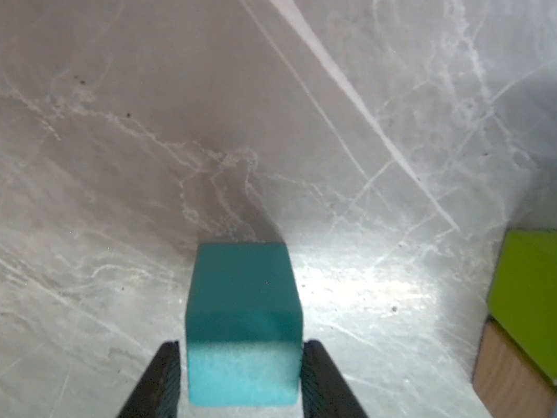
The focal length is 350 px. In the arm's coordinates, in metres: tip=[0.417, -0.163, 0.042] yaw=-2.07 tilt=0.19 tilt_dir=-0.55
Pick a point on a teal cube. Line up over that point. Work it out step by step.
Teal cube: pixel (241, 325)
Where the gripper would land: (238, 365)
Error right in the picture ≈ 0.001 m
Error up in the picture ≈ 0.013 m
Picture right, in the arm's axes = (cos(yaw), sin(yaw)) = (cos(-2.07), sin(-2.07)) = (-0.479, -0.878)
Picture up, in the arm's axes = (-sin(yaw), cos(yaw)) = (0.878, -0.479)
Move = error right × picture right + error up × picture up = 0.001 × (-0.479, -0.878) + 0.013 × (0.878, -0.479) = (0.011, -0.007) m
Goal = tip + move = (0.417, -0.163) + (0.011, -0.007) = (0.428, -0.170) m
Length of the move = √(0.011² + (-0.007)²) = 0.013 m
Lined up before the move (within 0.02 m)? 0.013 < 0.02, so yes
